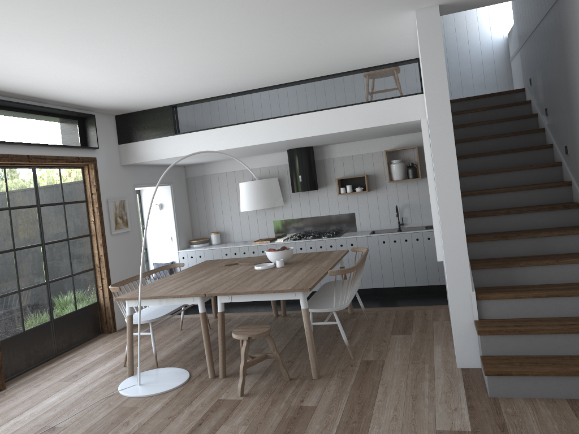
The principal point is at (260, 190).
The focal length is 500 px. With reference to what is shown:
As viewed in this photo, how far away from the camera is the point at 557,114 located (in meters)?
4.89

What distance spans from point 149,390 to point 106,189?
3.08 m

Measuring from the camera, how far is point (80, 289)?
6.08m

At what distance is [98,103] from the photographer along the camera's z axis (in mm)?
5970

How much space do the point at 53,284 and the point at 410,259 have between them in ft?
15.3

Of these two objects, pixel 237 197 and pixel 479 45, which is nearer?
pixel 479 45

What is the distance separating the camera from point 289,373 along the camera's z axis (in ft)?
14.0

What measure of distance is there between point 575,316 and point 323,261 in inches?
91.5

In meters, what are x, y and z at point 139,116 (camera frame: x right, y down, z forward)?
(-1.65, -1.00, 6.79)

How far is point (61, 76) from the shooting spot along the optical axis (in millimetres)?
4598

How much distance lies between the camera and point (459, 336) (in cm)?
393

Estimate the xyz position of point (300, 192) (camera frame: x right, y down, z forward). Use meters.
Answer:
(0.64, 0.04, 8.07)

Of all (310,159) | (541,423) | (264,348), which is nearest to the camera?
(541,423)

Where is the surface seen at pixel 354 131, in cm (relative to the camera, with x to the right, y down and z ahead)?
(113, -71, 606)

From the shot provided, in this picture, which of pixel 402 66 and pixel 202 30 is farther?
pixel 402 66

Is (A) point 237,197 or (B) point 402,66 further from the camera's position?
(A) point 237,197

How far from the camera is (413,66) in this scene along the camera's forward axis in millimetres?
5712

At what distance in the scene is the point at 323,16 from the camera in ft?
12.6

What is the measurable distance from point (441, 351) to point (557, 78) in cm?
278

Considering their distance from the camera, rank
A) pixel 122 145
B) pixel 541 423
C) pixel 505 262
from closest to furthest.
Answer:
pixel 541 423, pixel 505 262, pixel 122 145

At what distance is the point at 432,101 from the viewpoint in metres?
3.92

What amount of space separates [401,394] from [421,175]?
4.44m

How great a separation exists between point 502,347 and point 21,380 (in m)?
4.37
